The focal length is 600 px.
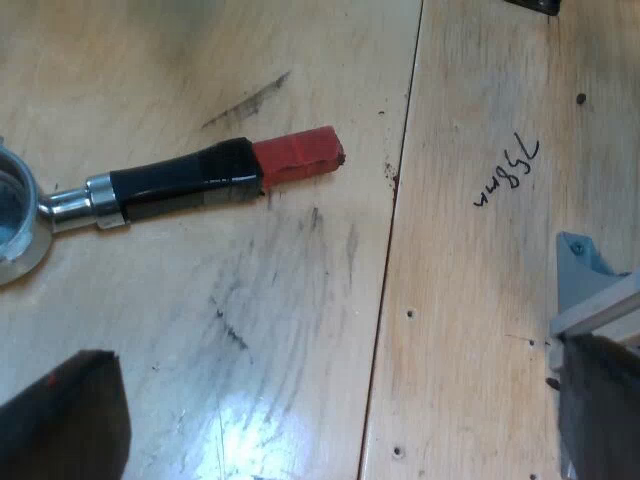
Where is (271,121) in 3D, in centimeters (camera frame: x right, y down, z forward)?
(-3.3, -7.8, 35.3)

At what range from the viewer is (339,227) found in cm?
33.3

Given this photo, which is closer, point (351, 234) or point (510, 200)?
point (351, 234)

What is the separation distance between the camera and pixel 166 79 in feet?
1.145

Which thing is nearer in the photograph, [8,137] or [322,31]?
[8,137]

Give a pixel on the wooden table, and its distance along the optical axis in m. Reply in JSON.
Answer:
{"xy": [470, 300], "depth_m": 0.331}

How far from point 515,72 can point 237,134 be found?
196 millimetres

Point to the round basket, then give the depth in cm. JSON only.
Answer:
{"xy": [15, 220], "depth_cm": 28.2}

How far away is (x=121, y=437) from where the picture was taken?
117 mm

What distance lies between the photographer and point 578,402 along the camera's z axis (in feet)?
0.371

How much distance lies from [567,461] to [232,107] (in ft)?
0.855

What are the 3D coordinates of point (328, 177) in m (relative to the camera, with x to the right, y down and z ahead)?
(0.000, -0.044, 0.345)

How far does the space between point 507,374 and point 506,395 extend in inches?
0.44

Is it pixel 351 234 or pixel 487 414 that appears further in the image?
pixel 351 234

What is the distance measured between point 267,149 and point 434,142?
11.2 centimetres

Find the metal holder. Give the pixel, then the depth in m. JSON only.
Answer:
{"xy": [180, 185], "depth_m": 0.298}

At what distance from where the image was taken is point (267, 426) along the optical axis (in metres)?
0.282

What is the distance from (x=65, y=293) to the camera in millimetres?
288

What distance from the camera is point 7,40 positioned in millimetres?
337

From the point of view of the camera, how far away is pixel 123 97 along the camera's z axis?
1.109 ft
